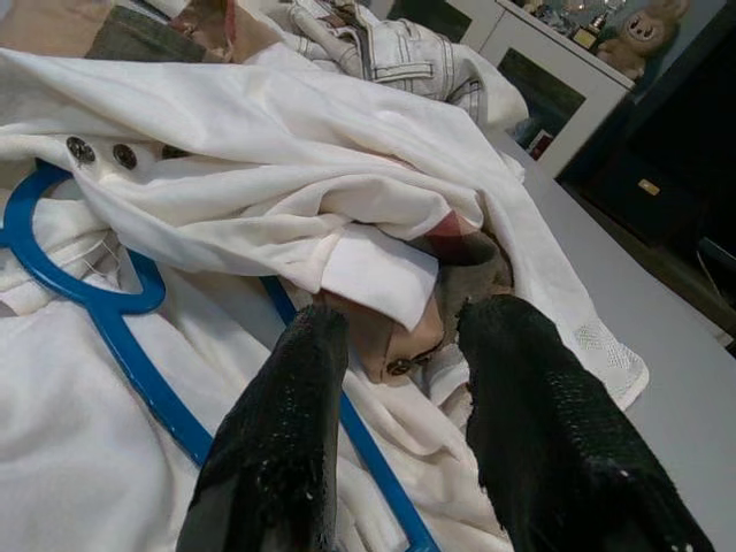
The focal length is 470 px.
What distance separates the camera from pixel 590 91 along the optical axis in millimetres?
1226

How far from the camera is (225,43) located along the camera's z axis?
0.861 ft

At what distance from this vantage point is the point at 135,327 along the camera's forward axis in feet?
0.54

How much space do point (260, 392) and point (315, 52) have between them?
484 mm

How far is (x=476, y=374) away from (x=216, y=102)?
0.543ft

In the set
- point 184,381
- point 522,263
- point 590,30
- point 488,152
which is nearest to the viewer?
point 184,381

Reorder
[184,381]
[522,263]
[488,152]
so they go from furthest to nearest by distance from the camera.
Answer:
[488,152]
[522,263]
[184,381]

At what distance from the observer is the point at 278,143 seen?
7.81 inches

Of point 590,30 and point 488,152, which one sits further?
point 590,30

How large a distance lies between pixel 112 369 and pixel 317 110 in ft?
0.47

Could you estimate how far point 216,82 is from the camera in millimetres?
206

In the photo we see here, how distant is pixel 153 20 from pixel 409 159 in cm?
14.7

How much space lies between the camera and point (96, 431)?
0.14 meters

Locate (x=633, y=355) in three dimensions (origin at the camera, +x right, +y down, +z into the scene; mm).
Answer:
(224, 70, 383)

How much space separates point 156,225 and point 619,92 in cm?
134.8

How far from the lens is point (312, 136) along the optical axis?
0.706ft

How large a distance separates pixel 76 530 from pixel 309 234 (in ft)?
0.39

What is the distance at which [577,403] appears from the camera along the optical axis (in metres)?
0.06

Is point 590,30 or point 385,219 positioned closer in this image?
point 385,219

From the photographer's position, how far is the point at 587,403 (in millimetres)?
64

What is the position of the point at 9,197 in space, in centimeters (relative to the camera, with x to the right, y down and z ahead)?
(-13.3, -2.8, 17.2)

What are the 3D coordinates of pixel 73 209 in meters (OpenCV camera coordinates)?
(-0.113, -0.024, 0.177)

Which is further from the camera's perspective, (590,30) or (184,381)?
(590,30)
